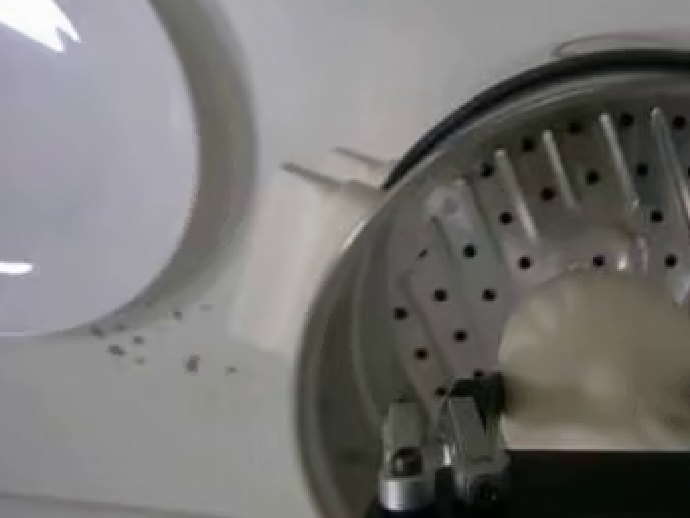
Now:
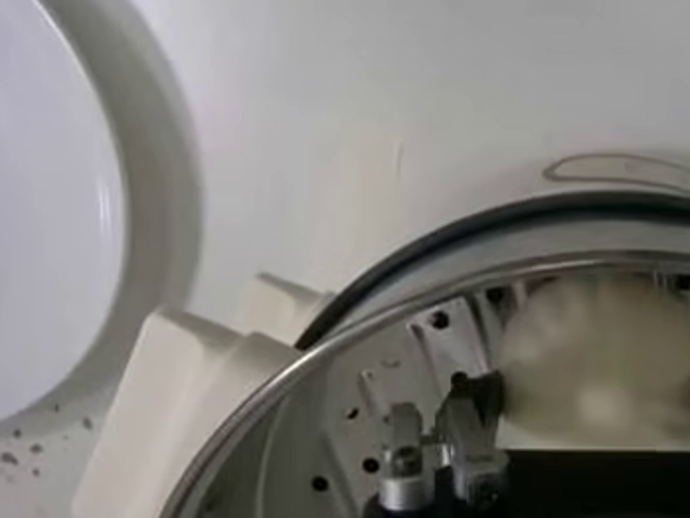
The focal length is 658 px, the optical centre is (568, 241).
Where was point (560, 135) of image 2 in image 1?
[563, 22]
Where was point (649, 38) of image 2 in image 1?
out of view
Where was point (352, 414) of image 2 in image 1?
[422, 254]
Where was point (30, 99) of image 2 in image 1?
[96, 27]
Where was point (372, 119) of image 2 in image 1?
[397, 21]
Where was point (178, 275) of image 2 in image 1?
[241, 177]
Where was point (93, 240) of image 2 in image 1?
[166, 150]
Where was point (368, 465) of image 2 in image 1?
[438, 297]
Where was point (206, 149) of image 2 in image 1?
[253, 60]
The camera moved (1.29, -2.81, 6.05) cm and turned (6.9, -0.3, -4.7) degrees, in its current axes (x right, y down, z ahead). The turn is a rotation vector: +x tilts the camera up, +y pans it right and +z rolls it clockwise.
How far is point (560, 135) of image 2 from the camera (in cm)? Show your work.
Same point in image 1: (563, 22)
Lens distortion: small
Corrected for the turn = (563, 22) rotated by (-6.9, 0.3, 4.7) degrees = (581, 107)
Shift in y = 107 - 135 = -28 px
Pixels from centre = 107 - 241 = -134 px
Depth = (focal length · move down - pixels from centre · move ahead) / shift = (658 · (-2.81) - (-134) · 6.05) / (-28) = (-1848.98 - (-810.7)) / (-28) = -1038.28 / (-28) = 37.1 cm
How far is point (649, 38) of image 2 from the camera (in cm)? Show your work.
Same point in image 1: out of view, so can't triangulate
Depth by eye ≈ 35.7 cm
